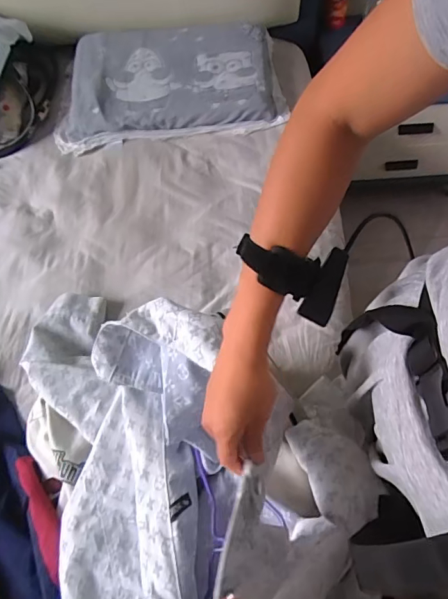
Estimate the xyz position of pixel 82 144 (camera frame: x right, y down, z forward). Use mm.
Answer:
(-348, -388, 1091)

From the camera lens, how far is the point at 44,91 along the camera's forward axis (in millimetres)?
1271

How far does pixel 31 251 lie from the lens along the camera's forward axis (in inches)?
38.36

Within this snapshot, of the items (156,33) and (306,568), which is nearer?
(306,568)

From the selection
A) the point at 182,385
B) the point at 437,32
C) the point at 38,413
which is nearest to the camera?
the point at 437,32

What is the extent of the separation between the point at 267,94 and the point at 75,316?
68.7 cm

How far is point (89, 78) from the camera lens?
1096mm

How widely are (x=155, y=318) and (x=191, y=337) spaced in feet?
0.27

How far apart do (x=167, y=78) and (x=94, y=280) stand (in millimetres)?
558

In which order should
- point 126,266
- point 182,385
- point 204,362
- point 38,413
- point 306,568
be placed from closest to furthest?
1. point 306,568
2. point 204,362
3. point 182,385
4. point 38,413
5. point 126,266

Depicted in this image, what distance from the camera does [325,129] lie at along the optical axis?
0.31 meters

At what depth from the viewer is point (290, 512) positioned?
0.56 meters

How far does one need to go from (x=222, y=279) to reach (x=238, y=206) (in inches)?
6.74

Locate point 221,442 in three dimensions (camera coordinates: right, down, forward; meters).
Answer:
(-0.001, 0.126, 0.404)

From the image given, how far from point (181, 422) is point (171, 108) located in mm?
793

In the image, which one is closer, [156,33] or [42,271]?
[42,271]

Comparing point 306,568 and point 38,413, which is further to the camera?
point 38,413

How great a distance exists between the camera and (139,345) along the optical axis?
0.63 metres

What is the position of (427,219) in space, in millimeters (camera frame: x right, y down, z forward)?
(722, -284, 1475)

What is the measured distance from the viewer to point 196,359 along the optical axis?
49.0 centimetres

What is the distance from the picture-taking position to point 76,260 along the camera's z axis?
968mm

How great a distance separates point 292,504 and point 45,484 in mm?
368

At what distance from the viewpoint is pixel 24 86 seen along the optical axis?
1.11m
